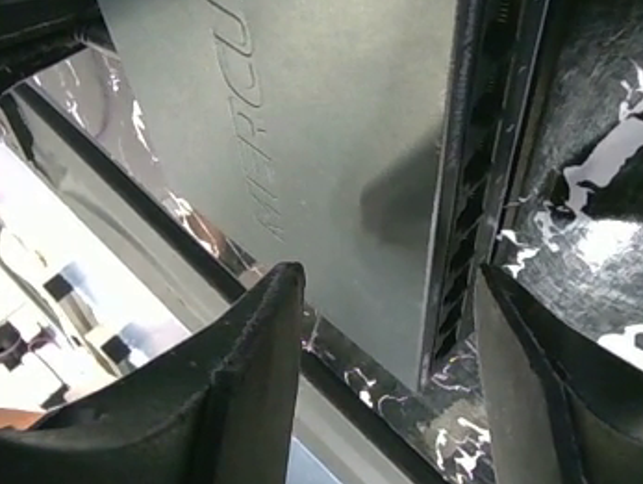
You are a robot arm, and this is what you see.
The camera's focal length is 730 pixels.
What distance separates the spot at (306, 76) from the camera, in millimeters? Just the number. 122
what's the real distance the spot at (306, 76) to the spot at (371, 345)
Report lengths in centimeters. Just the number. 8.7
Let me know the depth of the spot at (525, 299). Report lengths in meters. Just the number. 0.118
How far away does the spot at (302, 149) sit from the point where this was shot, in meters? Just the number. 0.142
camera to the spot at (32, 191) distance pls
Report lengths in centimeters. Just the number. 61.3
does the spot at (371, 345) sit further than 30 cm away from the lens nope
